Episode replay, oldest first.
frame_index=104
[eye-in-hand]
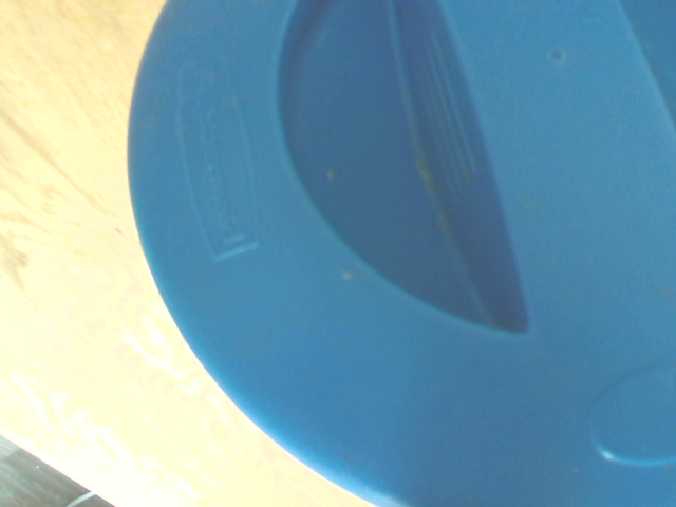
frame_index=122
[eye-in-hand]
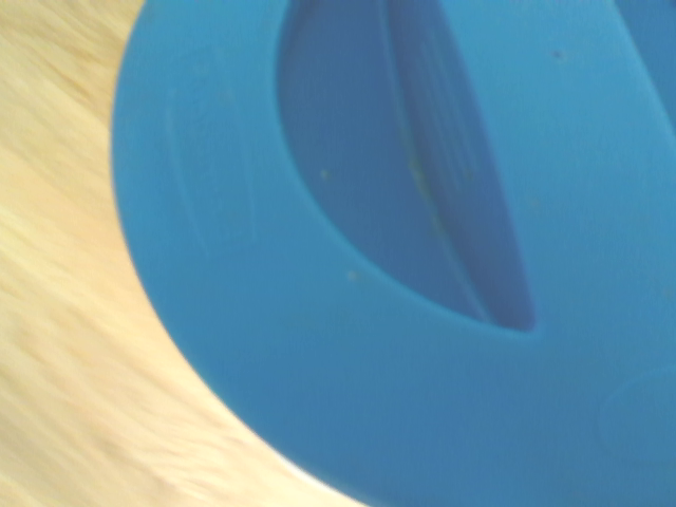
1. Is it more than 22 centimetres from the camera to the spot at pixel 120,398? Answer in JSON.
{"estimate": true}
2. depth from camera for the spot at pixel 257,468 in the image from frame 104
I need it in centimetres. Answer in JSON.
{"estimate_cm": 56.4}
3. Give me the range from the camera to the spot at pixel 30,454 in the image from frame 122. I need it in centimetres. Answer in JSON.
{"estimate_cm": 43.4}
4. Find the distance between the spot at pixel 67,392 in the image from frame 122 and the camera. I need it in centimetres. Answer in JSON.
{"estimate_cm": 43.8}
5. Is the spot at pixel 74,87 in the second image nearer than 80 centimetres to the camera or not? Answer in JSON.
{"estimate": true}
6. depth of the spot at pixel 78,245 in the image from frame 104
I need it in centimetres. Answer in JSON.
{"estimate_cm": 38.2}
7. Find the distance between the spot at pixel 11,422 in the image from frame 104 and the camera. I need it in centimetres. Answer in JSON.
{"estimate_cm": 45.9}
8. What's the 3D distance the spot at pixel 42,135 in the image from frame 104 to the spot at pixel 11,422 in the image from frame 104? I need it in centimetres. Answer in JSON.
{"estimate_cm": 23.3}
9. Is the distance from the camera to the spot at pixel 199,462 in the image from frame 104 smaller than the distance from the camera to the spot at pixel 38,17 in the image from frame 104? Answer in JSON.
{"estimate": false}
